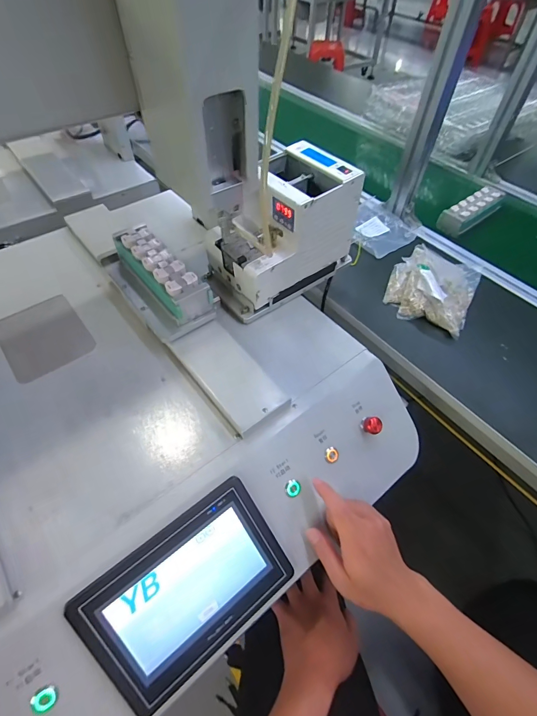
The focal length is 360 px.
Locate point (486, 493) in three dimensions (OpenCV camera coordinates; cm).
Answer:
(72.0, 44.7, 118.0)

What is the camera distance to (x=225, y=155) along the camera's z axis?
1.403ft

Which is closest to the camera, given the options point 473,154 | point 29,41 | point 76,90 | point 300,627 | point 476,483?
point 29,41

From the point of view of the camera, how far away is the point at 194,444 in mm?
431

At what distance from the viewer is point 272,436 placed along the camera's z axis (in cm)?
44.2

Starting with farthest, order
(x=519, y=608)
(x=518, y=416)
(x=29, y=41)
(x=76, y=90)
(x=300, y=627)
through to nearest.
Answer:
(x=518, y=416) → (x=519, y=608) → (x=300, y=627) → (x=76, y=90) → (x=29, y=41)

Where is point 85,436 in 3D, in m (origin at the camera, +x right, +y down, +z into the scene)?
(-0.225, 0.097, 0.438)

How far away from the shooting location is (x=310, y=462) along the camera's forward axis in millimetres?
460

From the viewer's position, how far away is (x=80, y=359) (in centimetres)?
50.9

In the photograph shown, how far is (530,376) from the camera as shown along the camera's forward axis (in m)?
0.76

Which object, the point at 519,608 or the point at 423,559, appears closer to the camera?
the point at 519,608

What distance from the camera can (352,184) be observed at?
501 millimetres

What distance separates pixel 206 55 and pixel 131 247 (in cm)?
27.6

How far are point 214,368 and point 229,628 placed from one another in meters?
0.30

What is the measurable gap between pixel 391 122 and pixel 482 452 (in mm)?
1152

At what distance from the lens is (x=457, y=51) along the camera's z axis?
24.37 inches

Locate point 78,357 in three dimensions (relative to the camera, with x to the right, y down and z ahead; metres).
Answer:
(-0.272, -0.001, 0.511)

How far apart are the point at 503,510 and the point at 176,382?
121.4 centimetres

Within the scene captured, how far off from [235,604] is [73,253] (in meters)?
0.62

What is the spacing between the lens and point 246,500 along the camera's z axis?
416 mm

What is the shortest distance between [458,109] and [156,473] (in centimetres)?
139.7

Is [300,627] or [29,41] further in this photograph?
[300,627]

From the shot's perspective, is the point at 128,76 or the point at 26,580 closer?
the point at 26,580
